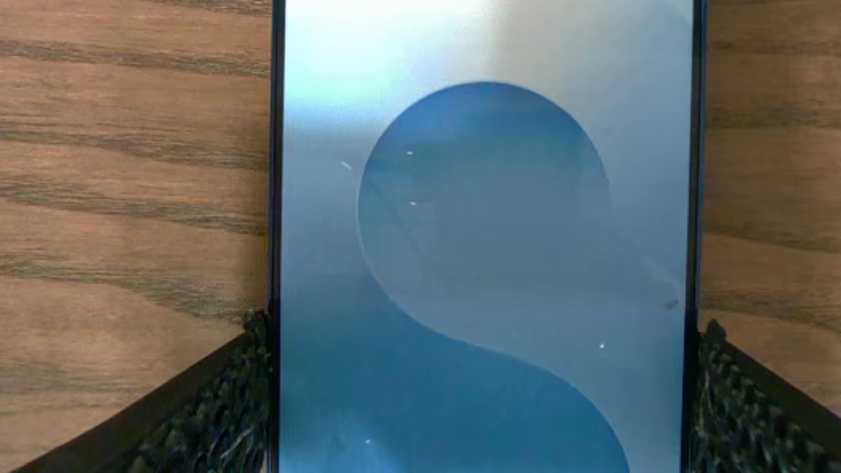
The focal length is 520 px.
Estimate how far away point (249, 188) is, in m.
0.096
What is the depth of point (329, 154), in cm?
8.9
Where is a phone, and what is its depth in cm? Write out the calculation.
Pixel: (489, 111)
Opposite edges: (272, 194), (699, 202)
Size in the image = √((699 - 272)² + (202 - 194)²) = 427 px
True size ≈ 7.4 cm
Depth = focal length · true size / size in the image = 520 · 7.4 / 427 = 9.0 cm
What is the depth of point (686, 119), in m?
0.090
